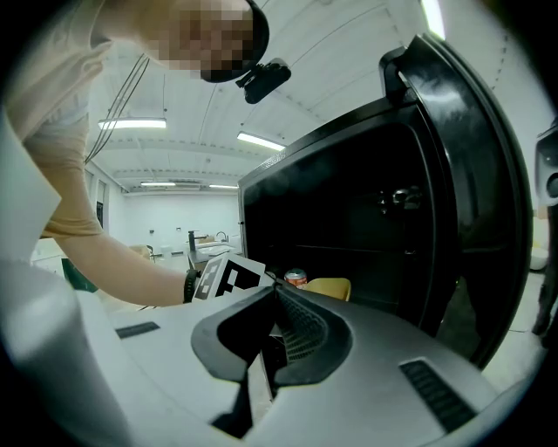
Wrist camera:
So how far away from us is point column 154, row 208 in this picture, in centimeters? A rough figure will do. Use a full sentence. Relative to the camera, point column 154, row 208 sits at a depth of 409 centimeters.
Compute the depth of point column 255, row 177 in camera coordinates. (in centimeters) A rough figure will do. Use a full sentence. Relative to the camera, point column 255, row 177 sits at a depth of 27 centimeters.
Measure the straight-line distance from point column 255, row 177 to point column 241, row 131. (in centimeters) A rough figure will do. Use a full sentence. The Euclidean distance from point column 255, row 177 to point column 241, row 131 measures 259 centimeters.
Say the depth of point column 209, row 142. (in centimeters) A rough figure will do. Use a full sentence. Seen from the camera, point column 209, row 142 lies at a depth of 275 centimeters.
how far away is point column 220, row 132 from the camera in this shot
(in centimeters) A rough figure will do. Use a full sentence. Measured from the camera, point column 220, row 132 is 245 centimeters away.
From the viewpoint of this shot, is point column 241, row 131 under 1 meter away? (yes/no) No
